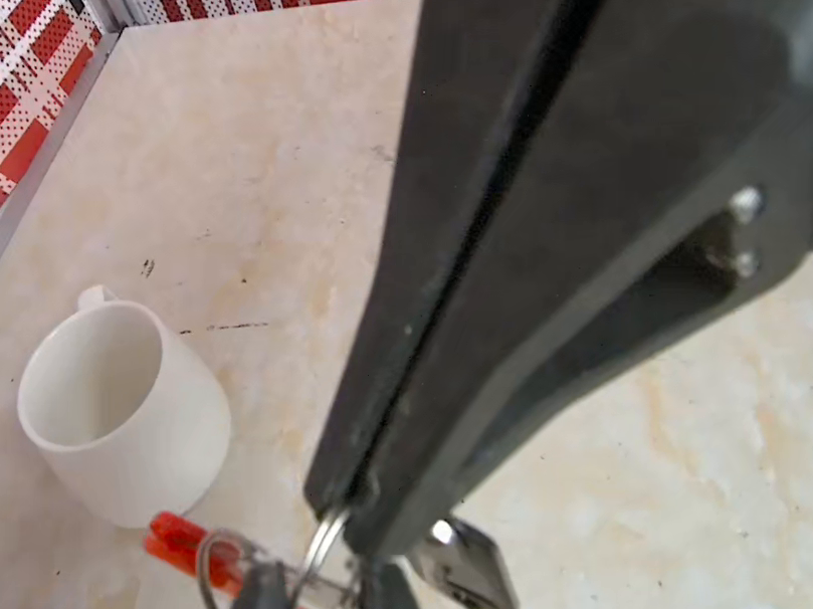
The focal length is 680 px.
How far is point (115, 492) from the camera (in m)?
0.342
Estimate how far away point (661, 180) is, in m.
0.067
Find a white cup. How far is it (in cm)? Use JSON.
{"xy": [163, 411], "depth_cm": 33.2}
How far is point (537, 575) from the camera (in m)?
0.316
